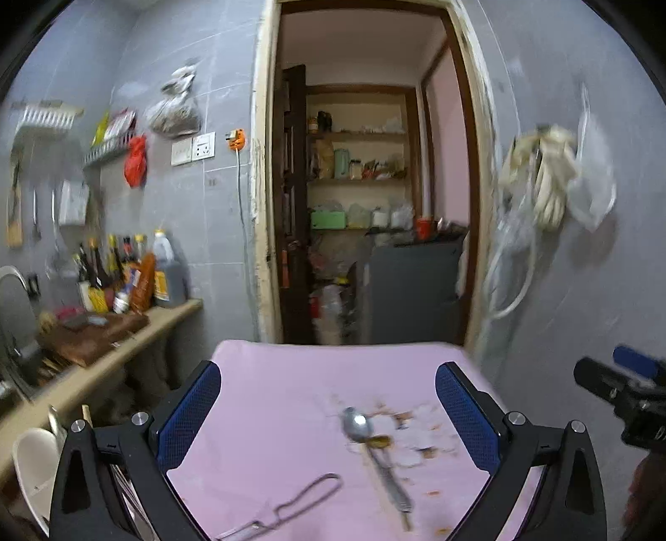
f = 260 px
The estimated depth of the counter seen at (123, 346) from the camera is 440 mm.
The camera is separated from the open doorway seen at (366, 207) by 1977 mm.
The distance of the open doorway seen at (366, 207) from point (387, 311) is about 1091 mm.
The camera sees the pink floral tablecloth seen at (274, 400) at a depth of 342 mm.
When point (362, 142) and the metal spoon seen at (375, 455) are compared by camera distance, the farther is point (362, 142).
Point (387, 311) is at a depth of 1120 mm.
